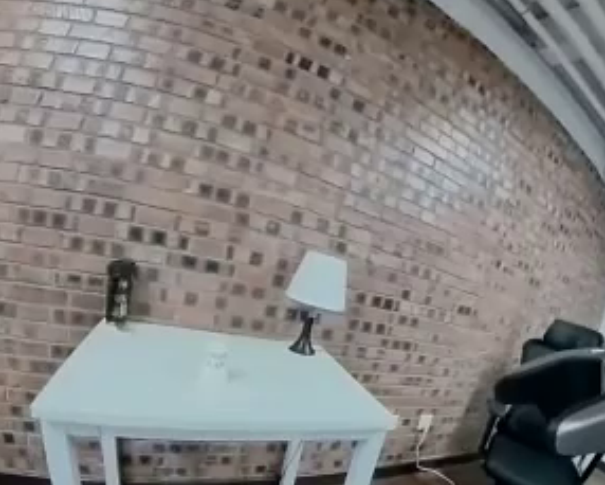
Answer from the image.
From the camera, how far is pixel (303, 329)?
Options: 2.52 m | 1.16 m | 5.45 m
1.16 m
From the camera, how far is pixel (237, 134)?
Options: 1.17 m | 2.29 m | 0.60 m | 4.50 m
1.17 m
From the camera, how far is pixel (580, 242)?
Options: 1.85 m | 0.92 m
1.85 m
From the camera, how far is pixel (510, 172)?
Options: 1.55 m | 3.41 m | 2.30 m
1.55 m
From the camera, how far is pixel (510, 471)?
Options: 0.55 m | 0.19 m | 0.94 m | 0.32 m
0.94 m
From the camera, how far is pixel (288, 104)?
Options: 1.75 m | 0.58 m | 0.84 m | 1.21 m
1.21 m
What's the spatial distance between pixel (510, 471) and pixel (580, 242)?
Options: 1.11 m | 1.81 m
1.81 m
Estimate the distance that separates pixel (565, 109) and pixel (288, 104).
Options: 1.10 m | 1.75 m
1.75 m
